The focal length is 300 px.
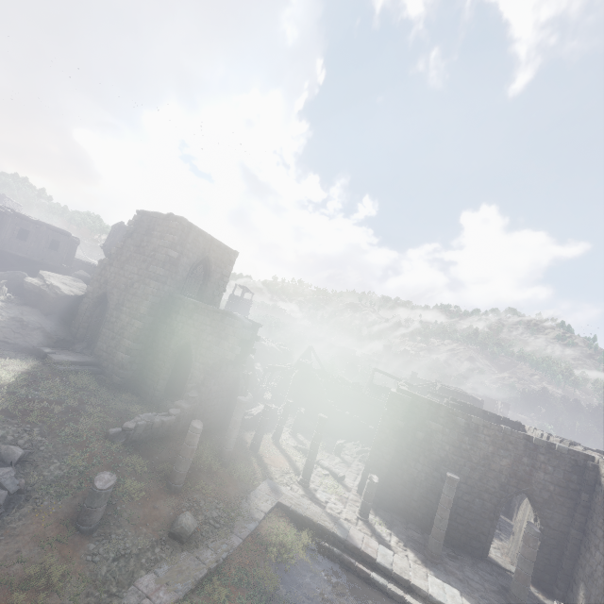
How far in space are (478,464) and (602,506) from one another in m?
5.00

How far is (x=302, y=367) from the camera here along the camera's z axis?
102 feet

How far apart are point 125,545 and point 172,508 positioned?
2087 mm

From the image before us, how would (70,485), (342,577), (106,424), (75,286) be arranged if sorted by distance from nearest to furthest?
(70,485) → (342,577) → (106,424) → (75,286)

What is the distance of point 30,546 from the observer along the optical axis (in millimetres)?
7750

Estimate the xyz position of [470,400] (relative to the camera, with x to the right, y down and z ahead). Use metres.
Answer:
(25.68, 15.03, 46.03)

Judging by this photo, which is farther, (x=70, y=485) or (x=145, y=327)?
(x=145, y=327)

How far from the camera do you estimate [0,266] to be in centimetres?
2502

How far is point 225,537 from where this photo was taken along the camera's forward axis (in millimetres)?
11023

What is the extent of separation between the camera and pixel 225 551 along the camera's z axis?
1030 centimetres

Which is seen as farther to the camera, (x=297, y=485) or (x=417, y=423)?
(x=417, y=423)

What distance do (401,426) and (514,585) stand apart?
7.70 meters

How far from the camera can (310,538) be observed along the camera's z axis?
12883 millimetres

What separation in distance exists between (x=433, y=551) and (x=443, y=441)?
17.6 feet

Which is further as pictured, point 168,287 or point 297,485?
point 168,287

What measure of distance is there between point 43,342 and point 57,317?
283cm

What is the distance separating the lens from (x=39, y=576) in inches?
286

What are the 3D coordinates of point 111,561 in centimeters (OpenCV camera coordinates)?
(-531, 723, 843)

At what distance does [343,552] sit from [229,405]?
384 inches

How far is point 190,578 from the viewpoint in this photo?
8.92 m

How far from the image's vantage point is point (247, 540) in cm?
1144

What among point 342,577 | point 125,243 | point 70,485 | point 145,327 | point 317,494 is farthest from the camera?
point 125,243

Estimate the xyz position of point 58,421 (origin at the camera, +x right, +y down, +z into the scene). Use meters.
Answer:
(-9.49, 4.64, 11.75)
